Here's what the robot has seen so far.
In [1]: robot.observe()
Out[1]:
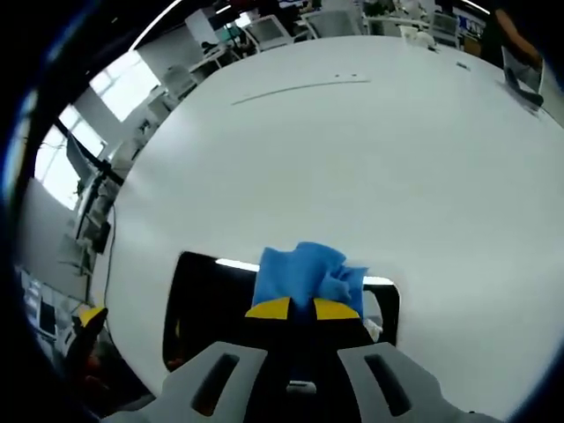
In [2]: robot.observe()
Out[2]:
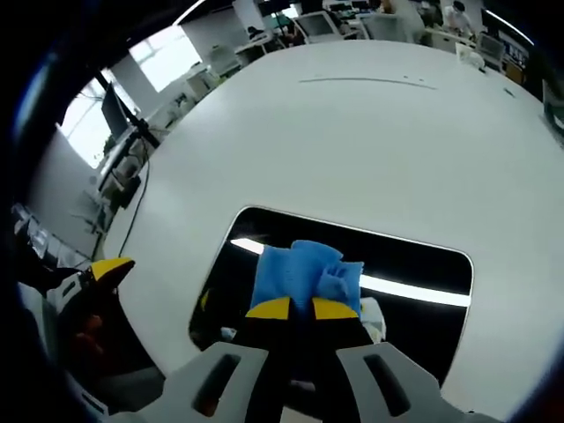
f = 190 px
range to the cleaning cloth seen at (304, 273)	11.0 cm.
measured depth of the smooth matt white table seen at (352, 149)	19.3 cm.
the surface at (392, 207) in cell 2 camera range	14.7 cm.
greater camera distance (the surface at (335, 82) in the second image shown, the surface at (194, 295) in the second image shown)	The surface at (335, 82) in the second image shown.
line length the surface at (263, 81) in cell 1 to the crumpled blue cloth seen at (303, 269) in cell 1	46.4 cm.
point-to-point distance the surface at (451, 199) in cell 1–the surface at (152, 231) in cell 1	39.8 cm.
